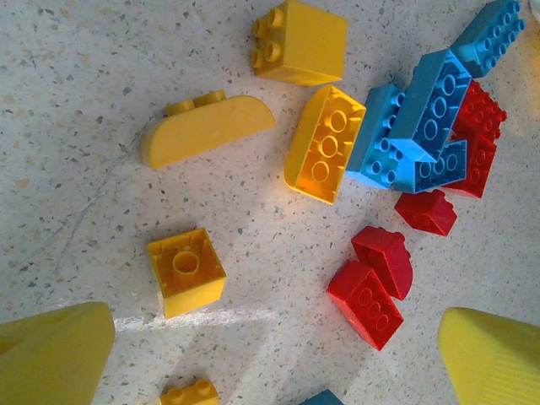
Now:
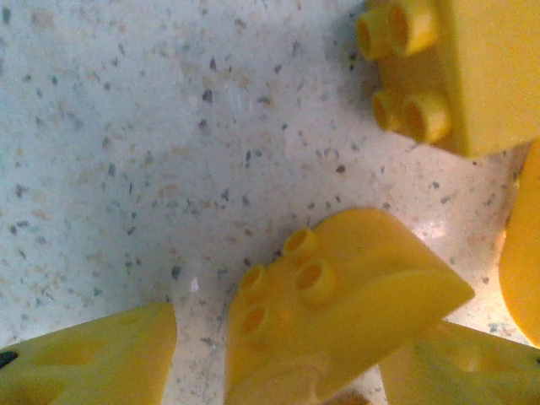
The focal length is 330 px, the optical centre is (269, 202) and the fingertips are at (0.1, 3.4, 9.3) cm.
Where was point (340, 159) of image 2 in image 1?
[231, 76]
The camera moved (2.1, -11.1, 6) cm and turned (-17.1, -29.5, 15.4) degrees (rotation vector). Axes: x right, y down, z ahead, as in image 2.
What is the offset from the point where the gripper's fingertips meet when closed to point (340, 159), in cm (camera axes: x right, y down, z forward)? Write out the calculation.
Match in image 1: (231, 76)
Lens distortion: small
With the camera's turn undone = (231, 76) rotated by (17.1, 29.5, -15.4) degrees = (359, -74)
Disparity in y = -74 - 159 = -233 px
Pixels from centre = -74 - 202 = -276 px
Depth = (focal length * move down - pixels from centre * move ahead) / disparity = (330 * (-11.1) - (-276) * 6) / (-233) = (-3663 - (-1656)) / (-233) = -2007 / (-233) = 8.6 cm
Right of the camera = (x - centre x) * depth / focal length = (340 - 269) * 8.6 / 330 = 1.9 cm
Down from the camera = (y - centre y) * depth / focal length = (159 - 202) * 8.6 / 330 = -1.1 cm
Offset = (right, down, depth) - fingertips = (1.9, -1.1, 8.6) - (0.1, 3.4, 9.3) = (1.8, -4.5, -0.7) cm
Would closing now pinch that exact spot? no
